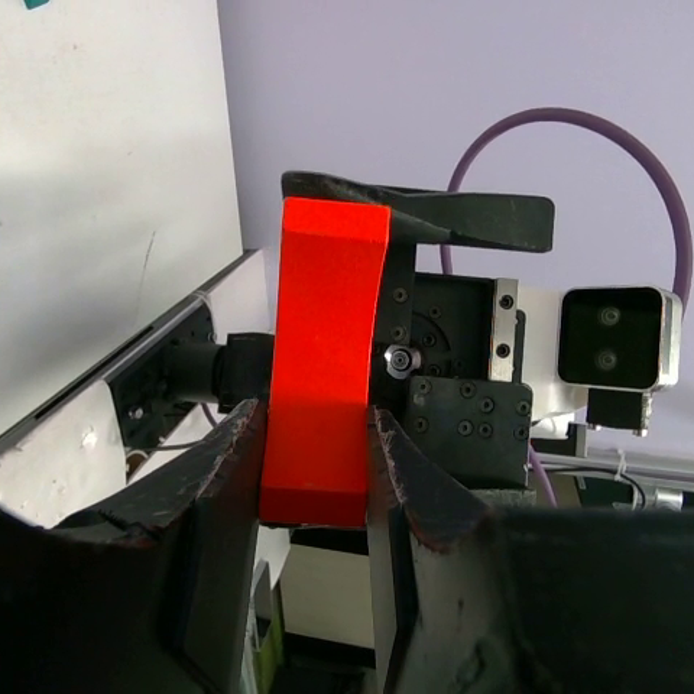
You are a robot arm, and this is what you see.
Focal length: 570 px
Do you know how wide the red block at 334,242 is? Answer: 2.4 cm
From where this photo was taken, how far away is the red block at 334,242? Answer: 13.8 cm
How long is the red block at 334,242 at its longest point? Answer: 7.7 cm
